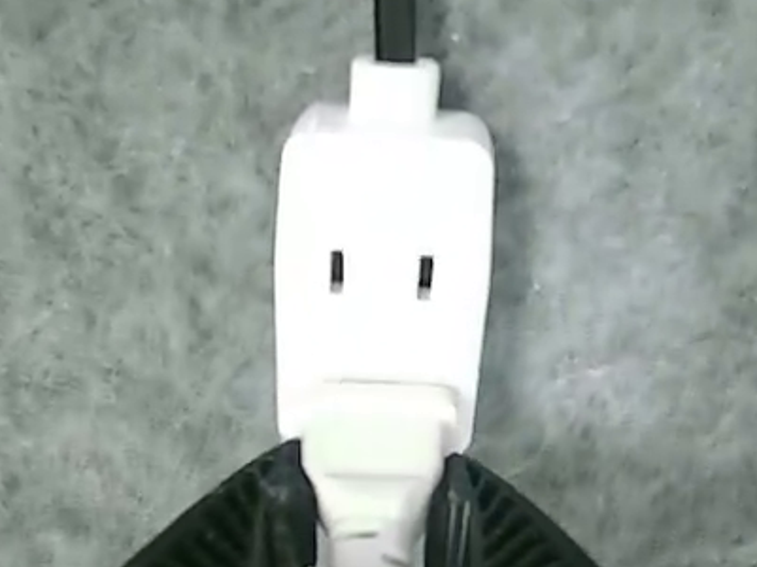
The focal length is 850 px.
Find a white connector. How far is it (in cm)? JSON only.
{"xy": [387, 176], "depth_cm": 11.3}
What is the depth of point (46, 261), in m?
0.141
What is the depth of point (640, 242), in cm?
13.7
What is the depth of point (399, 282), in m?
0.119
